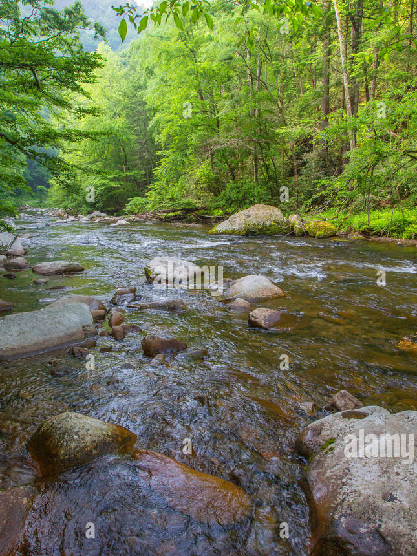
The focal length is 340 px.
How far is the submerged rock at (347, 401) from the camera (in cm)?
369.1
